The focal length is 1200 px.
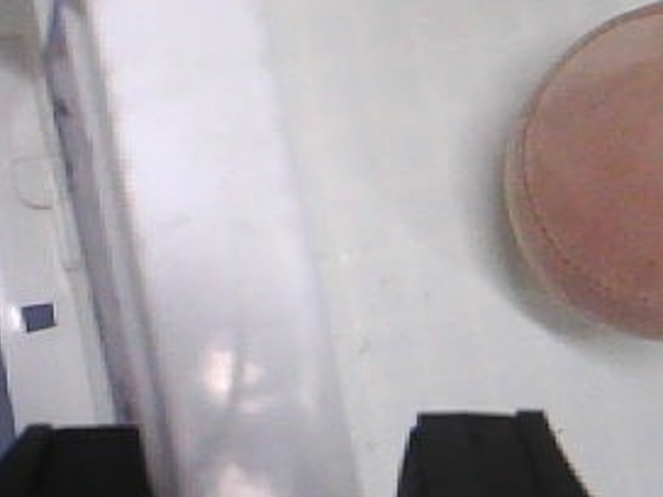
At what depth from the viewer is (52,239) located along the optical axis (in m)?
0.252

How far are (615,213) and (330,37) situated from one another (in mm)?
96

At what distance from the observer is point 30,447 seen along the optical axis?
99 millimetres

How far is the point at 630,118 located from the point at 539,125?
0.89 inches

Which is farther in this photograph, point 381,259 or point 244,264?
point 381,259

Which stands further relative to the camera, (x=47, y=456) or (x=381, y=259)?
(x=381, y=259)

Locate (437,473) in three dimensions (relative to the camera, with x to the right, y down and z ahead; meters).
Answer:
(0.008, 0.017, 0.092)

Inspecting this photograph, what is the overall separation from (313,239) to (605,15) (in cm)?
11.3

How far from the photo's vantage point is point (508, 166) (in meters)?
0.323

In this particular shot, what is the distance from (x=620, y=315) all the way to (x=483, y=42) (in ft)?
0.305

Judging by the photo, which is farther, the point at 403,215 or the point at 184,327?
the point at 403,215

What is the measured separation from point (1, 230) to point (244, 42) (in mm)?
174

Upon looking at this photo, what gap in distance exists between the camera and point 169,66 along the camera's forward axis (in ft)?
0.293

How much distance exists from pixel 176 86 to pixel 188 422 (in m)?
0.025

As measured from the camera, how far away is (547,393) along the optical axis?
13.41 inches

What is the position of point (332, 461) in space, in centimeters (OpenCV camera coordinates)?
(0.0, 1.5, 8.6)

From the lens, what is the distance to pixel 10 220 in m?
0.253

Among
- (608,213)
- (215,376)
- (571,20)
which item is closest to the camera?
(215,376)

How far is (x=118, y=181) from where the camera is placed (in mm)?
88

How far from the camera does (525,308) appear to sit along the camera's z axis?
13.43 inches

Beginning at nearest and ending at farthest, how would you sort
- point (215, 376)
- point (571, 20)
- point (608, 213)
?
point (215, 376) < point (608, 213) < point (571, 20)

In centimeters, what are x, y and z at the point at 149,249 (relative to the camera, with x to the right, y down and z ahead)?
(-1.3, 0.0, 8.7)

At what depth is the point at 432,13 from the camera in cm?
34.6
